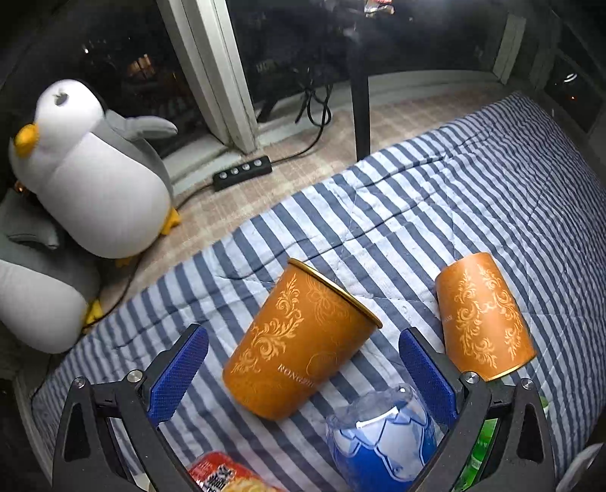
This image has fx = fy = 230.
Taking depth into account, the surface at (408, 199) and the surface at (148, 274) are 28 cm apart.
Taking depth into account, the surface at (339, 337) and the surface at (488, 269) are 12 cm apart.
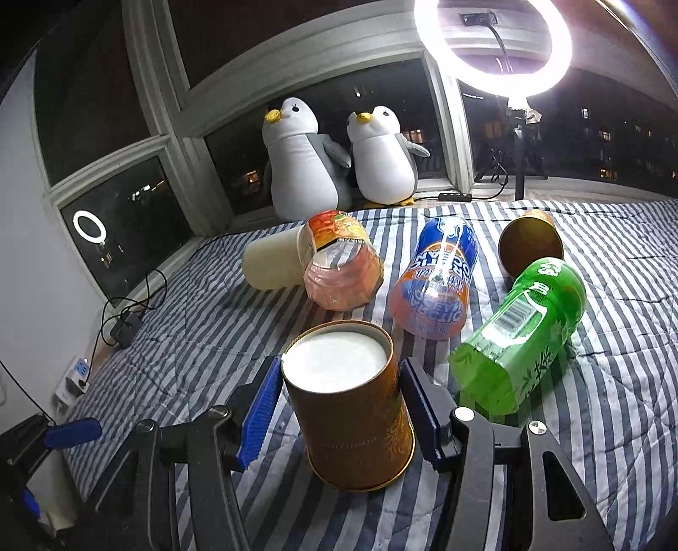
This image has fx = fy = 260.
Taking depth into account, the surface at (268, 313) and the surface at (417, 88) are 52 cm apart.
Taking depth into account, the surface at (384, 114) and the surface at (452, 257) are 36 cm apart.
